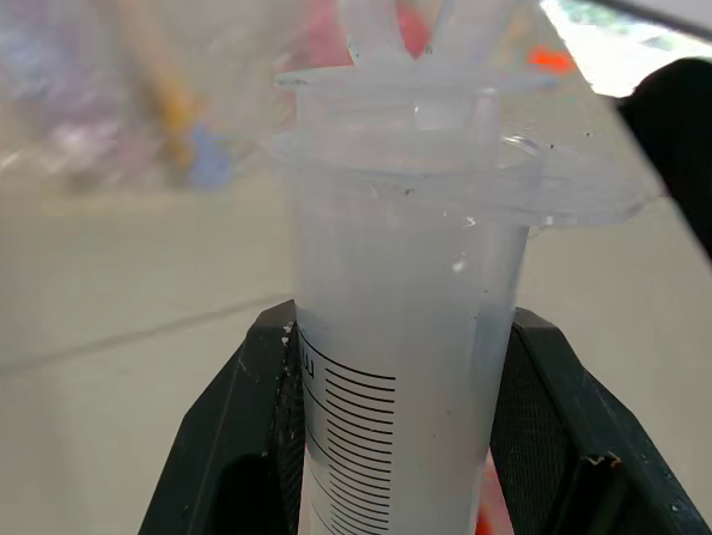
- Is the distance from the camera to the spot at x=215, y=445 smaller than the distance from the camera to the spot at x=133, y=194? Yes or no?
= yes
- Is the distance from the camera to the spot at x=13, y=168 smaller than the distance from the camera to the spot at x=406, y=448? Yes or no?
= no
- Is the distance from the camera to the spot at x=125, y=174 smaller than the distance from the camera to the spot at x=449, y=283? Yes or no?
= no
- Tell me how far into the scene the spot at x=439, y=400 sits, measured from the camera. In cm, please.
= 7.1
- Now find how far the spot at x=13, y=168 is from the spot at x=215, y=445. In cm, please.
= 30.6
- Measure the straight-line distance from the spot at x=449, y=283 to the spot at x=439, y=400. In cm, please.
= 1.9
